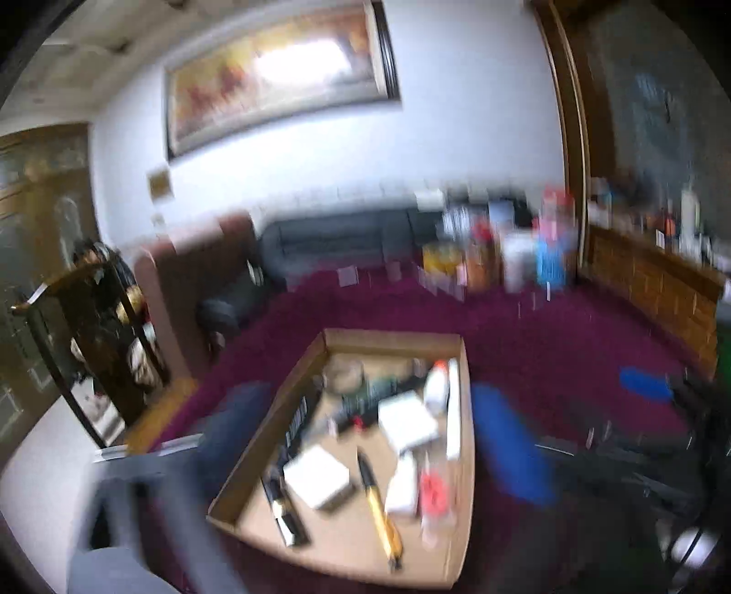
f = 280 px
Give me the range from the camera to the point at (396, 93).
~1413 millimeters

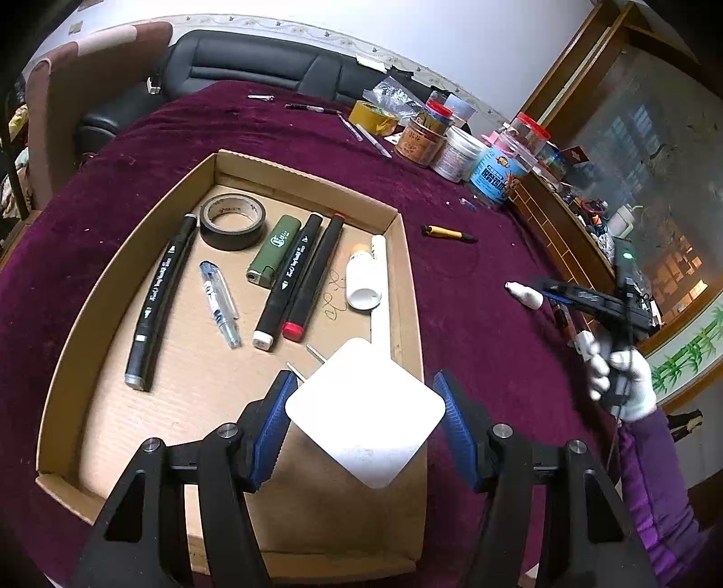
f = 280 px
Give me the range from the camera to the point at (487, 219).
~490 millimeters

